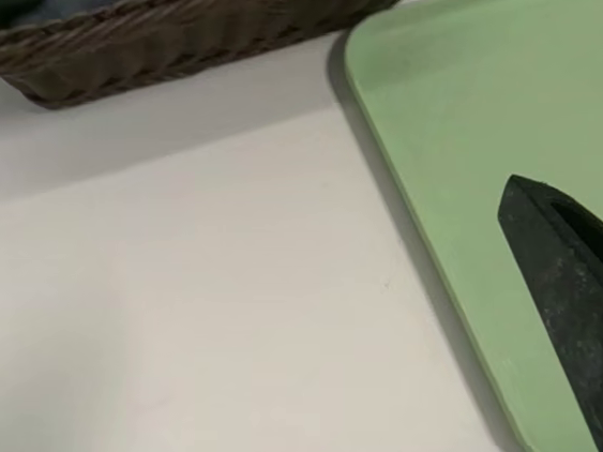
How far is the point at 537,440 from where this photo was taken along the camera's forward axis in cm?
32.9

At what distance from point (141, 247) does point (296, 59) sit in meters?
0.15

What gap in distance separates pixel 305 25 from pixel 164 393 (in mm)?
216

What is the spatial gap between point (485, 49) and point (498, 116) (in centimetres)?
4.5

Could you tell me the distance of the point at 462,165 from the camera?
38.5cm

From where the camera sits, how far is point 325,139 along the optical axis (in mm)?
391

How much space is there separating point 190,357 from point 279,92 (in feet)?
0.53

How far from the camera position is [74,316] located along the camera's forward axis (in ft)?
1.12

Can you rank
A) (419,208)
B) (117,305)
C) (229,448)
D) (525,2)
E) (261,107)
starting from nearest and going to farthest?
(229,448)
(117,305)
(419,208)
(261,107)
(525,2)

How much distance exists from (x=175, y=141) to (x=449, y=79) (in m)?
0.16

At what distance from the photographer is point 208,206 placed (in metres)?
0.37

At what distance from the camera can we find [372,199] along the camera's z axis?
14.83 inches

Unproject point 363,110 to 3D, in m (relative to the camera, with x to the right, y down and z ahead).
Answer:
(0.033, -0.064, 0.392)

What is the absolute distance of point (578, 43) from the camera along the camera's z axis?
422 millimetres

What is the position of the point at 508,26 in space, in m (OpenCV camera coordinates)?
(0.119, -0.117, 0.425)

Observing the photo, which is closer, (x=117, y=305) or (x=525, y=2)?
(x=117, y=305)

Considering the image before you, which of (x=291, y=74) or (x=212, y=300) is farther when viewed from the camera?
(x=291, y=74)

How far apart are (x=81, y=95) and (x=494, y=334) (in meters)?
0.25

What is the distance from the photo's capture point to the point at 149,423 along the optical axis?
322mm

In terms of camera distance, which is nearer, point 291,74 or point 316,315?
point 316,315

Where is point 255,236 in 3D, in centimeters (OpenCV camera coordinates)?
(-2.5, 0.5, 36.5)

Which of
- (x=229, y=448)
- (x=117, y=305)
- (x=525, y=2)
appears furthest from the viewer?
(x=525, y=2)

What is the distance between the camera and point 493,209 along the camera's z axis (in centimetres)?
37.5
